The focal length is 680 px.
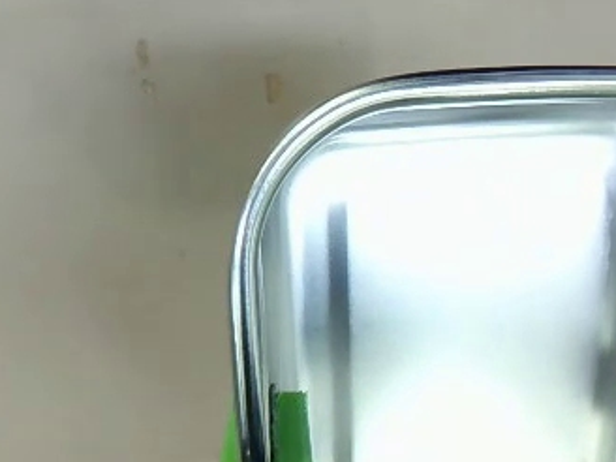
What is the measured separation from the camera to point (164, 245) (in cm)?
30.1

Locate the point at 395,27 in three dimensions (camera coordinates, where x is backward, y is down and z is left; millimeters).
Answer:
(-300, -92, -41)

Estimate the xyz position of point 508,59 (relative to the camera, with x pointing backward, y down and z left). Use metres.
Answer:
(-0.312, -0.082, -0.097)

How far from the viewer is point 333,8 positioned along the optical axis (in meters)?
0.293

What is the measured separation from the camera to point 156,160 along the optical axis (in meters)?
0.293

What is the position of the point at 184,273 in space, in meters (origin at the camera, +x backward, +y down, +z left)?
(-0.306, 0.019, 0.056)

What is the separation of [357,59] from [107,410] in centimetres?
20.3

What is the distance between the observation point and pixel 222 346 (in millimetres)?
317

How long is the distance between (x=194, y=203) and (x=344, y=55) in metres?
0.094

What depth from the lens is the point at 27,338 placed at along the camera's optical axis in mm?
299

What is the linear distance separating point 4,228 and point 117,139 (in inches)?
2.59

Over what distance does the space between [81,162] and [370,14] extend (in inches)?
5.70

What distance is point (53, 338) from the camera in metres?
0.301

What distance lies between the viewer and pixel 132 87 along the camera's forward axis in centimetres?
28.5

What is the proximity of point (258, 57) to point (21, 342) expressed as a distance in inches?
6.76

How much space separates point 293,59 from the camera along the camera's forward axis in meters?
0.295

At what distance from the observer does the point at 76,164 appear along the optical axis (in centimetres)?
28.7

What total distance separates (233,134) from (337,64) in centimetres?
5.6
